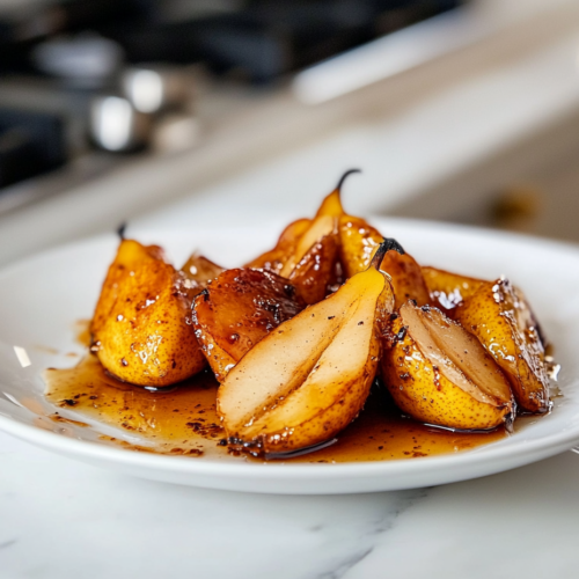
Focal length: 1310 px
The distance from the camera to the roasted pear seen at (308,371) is 43 cm.
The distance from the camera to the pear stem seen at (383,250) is 45 cm.
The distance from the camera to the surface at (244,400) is 43 cm.
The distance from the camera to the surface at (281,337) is 44 cm.
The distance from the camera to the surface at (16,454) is 46 cm.
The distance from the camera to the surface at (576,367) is 50 cm.
